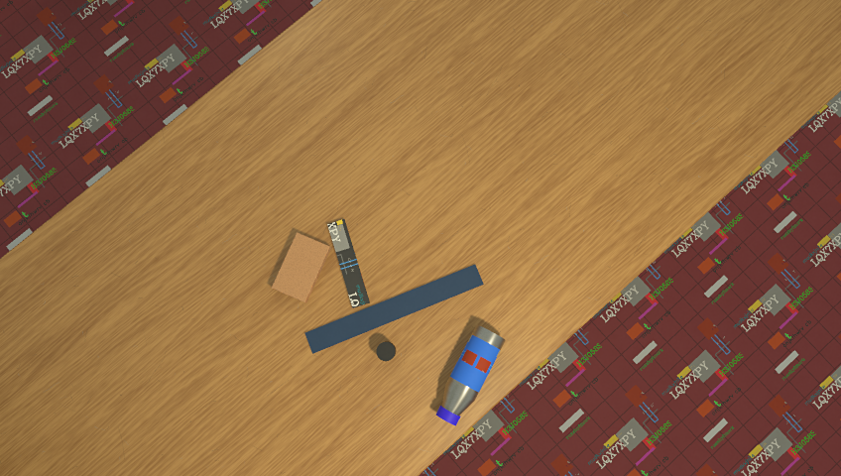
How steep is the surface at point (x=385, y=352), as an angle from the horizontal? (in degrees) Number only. 0
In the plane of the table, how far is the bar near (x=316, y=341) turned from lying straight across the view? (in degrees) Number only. 22
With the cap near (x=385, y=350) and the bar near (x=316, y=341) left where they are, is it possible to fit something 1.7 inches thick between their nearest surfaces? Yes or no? no
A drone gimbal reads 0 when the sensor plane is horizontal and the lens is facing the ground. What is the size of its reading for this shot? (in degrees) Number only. 8
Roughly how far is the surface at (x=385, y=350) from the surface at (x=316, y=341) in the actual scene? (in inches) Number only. 3.9
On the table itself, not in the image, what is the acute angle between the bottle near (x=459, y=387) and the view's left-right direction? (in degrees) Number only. 62
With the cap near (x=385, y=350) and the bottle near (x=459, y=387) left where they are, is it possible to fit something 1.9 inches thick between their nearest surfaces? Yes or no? yes
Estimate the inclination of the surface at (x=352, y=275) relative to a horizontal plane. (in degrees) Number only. 0
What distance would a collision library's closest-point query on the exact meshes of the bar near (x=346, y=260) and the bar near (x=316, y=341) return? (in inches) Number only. 0.2
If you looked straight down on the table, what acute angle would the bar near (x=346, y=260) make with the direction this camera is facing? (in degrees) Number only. 20
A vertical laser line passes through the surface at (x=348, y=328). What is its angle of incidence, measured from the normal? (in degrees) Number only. 0
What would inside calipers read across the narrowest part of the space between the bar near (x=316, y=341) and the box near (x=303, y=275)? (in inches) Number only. 1.5
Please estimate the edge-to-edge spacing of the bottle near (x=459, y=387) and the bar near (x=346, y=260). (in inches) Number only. 5.6
